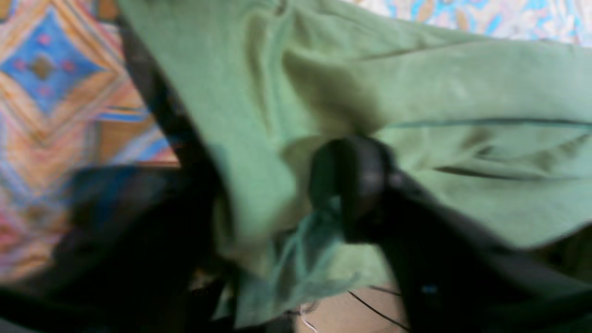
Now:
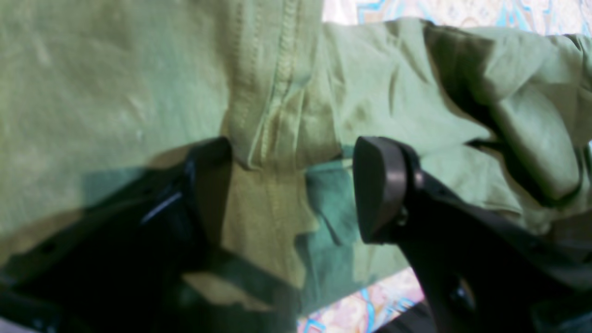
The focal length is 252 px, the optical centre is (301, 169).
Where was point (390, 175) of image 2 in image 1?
moved
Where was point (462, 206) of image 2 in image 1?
on the gripper
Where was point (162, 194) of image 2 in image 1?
on the gripper
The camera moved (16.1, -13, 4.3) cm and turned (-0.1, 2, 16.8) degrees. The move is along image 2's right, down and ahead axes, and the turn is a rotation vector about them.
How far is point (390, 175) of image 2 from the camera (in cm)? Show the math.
Match in image 1: it moved, so can't triangulate
Depth by eye ≈ 7.8 cm
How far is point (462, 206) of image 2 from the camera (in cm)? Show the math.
Match in image 1: it moves with the camera, so can't triangulate
Depth by eye ≈ 6.8 cm
